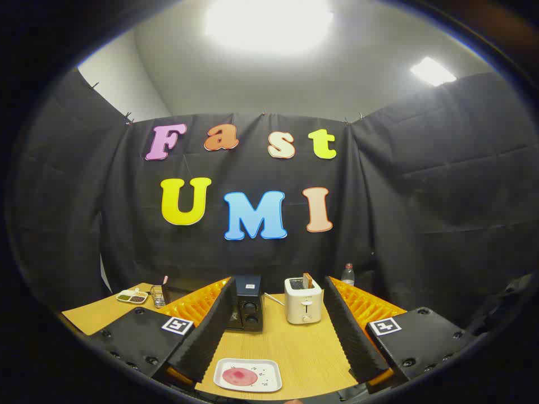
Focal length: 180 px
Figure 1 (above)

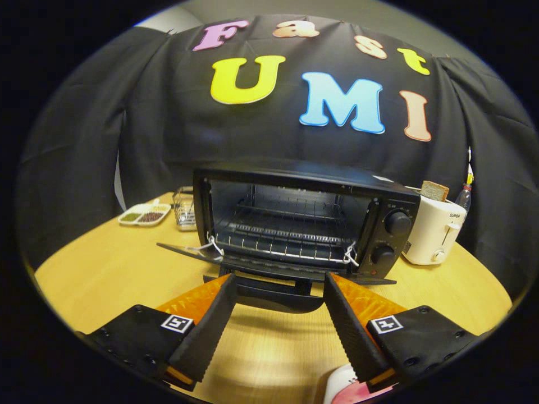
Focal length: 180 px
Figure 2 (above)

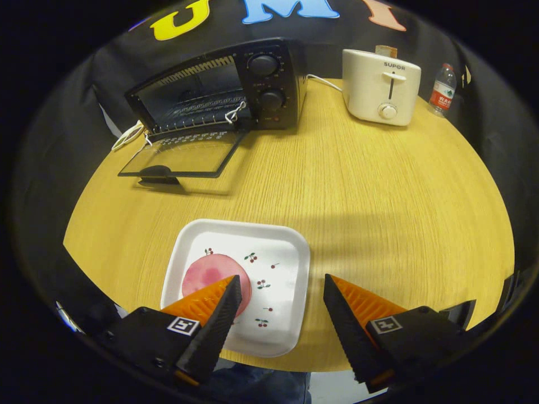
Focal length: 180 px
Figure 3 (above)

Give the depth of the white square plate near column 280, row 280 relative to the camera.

17.1 cm

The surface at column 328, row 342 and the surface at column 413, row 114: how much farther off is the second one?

14.1 cm

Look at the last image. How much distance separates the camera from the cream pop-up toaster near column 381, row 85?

19.2 cm

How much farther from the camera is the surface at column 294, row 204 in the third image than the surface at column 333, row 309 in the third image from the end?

11.5 cm

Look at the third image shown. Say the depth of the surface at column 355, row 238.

18.1 cm

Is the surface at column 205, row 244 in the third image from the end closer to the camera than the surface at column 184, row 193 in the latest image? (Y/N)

N

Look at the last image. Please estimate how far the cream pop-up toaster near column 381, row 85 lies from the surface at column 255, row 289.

37.2 cm

